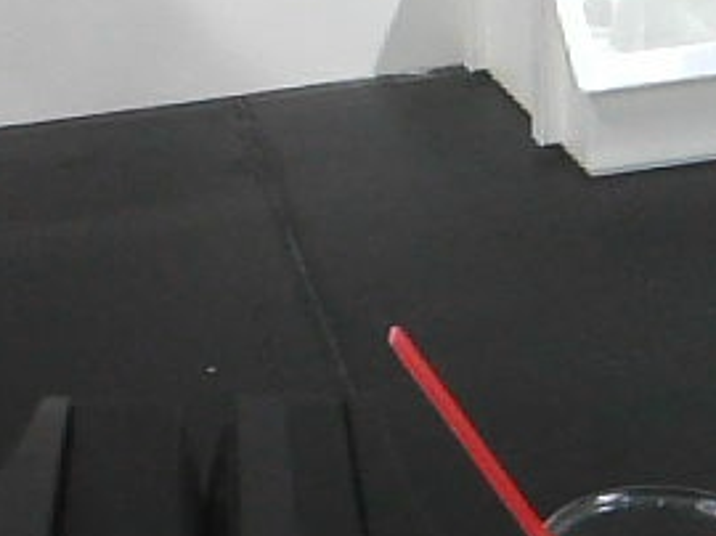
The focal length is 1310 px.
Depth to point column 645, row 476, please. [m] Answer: Maybe 0.447 m.
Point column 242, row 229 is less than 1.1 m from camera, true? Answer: Yes.
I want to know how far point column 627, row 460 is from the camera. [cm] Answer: Point column 627, row 460 sits about 45.5 cm away.
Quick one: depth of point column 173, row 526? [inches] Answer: Depth: 3.7 in.
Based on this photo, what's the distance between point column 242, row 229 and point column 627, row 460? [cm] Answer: Estimated: 24.8 cm.
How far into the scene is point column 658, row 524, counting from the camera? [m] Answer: Roughly 0.304 m.
